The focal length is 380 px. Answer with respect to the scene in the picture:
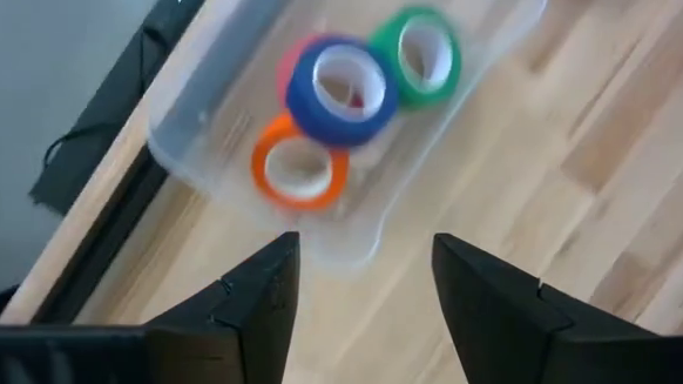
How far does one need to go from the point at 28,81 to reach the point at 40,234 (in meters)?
0.440

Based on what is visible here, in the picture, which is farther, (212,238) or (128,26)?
(128,26)

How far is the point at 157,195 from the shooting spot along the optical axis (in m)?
0.269

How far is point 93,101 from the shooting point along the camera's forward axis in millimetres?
586

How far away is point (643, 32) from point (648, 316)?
8.65 inches

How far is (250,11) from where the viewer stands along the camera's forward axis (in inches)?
9.47

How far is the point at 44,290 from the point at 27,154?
3.551 ft

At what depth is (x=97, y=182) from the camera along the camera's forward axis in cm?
25.6

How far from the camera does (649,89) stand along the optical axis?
0.949ft

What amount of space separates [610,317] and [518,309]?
14 millimetres

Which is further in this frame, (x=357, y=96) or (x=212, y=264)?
(x=212, y=264)

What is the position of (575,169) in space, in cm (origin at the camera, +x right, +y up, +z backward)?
(17.8, 1.7, -29.0)

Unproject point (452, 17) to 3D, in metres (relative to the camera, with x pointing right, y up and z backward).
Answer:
(0.080, 0.127, -0.275)

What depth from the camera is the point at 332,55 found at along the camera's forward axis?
0.216 m

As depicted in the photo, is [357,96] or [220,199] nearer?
[357,96]

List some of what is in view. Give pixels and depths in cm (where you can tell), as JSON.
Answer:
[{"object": "clear plastic box", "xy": [208, 116]}, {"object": "orange tape roll", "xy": [299, 169], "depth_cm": 27.2}]

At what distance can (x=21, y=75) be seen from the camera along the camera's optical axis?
104.6 centimetres

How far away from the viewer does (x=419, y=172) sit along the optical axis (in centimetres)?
28.2
